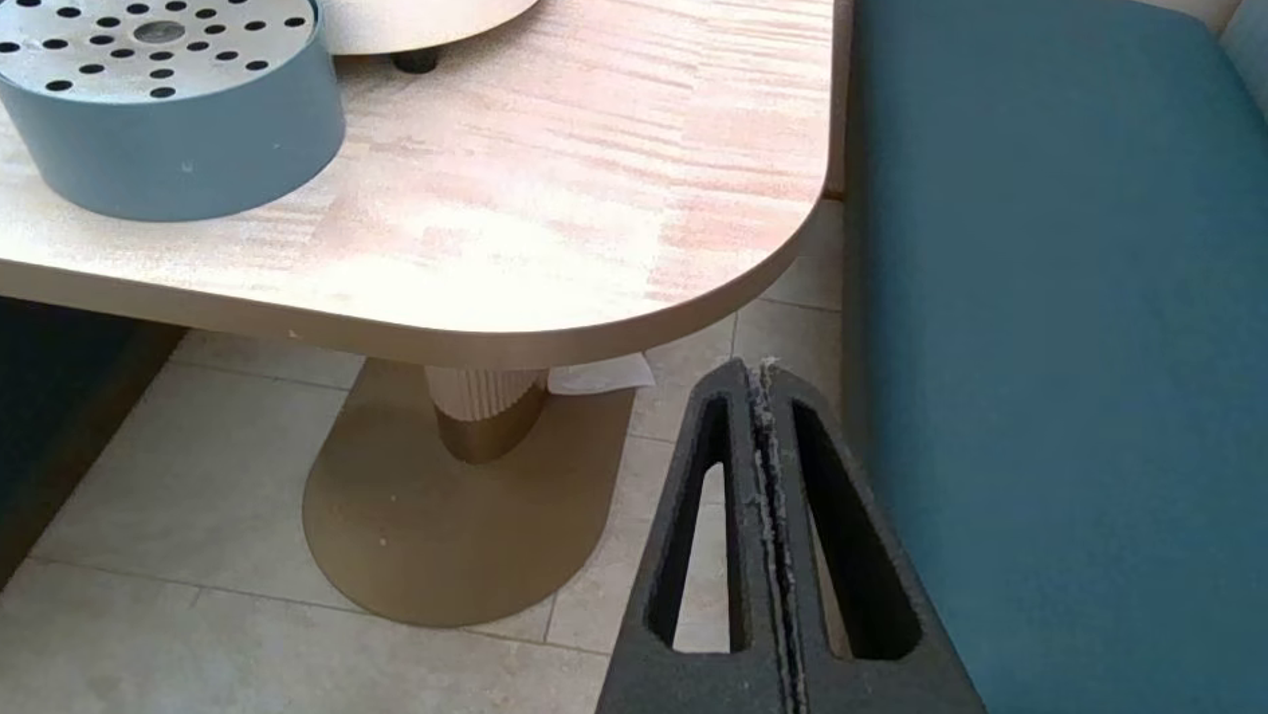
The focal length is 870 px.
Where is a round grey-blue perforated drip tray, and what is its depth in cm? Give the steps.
Position in the image: (153, 54)
Edges: (12, 119), (325, 48)
Span in pixels = √((325 − 12)² + (119 − 48)²) = 321 px
Physical span ≈ 11.1 cm
Distance = focal length × physical span / span in pixels = 870 × 11.1 / 321 = 30.1 cm
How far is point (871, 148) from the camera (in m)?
1.021
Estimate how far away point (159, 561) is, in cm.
101.6
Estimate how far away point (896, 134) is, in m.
1.000
